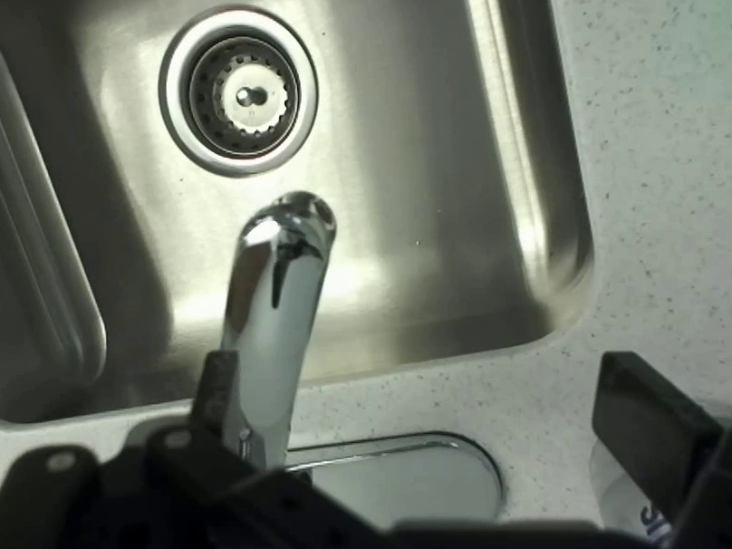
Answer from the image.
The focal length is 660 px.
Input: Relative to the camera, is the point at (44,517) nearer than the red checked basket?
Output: I don't see a red checked basket.
